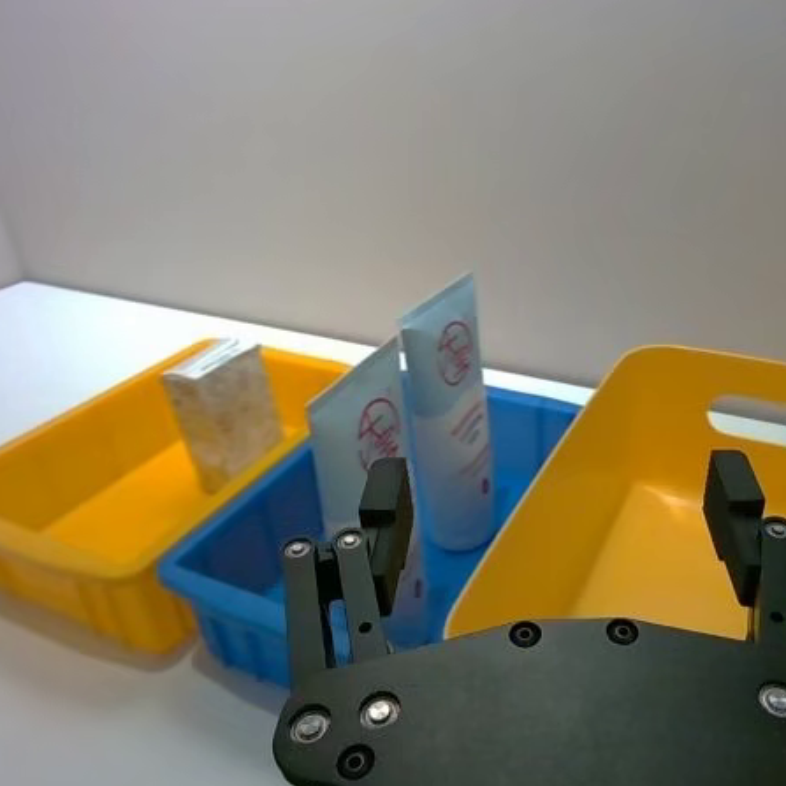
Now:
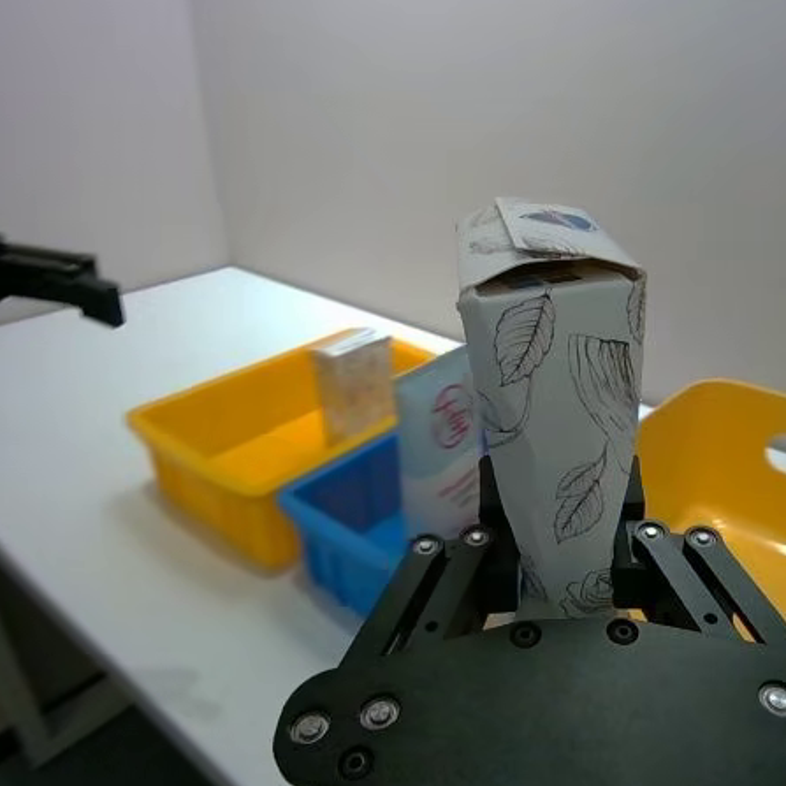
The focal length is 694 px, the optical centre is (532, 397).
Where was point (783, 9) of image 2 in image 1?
out of view
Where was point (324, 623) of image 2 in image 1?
[246, 709]
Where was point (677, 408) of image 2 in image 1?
[615, 383]
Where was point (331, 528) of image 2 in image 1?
[239, 599]
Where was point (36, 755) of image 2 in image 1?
out of view
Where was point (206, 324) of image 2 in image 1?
[6, 358]
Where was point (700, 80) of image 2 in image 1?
[578, 16]
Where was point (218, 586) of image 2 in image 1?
[92, 696]
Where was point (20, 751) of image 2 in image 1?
out of view
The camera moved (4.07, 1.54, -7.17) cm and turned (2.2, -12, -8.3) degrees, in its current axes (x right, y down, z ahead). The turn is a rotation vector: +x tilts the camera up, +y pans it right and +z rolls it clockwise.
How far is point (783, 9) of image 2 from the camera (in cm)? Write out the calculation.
Same point in image 1: out of view, so can't triangulate
Depth by eye ≈ 52.4 cm
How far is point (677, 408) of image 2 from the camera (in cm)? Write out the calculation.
Same point in image 1: (615, 383)
Lens distortion: small
Without the rotation = (615, 383) rotated by (-2.2, 12, 8.3) degrees = (767, 433)
Disparity in x = 767 − 677 = 90 px
Pixels from centre = 767 − 532 = 235 px
Depth = (focal length × move right − pixels from centre × move ahead) / disparity = (694 × 4.07 − 235 × (-7.17)) / 90 = (2824.58 − (-1684.95)) / 90 = 4509.53 / 90 = 50.1 cm
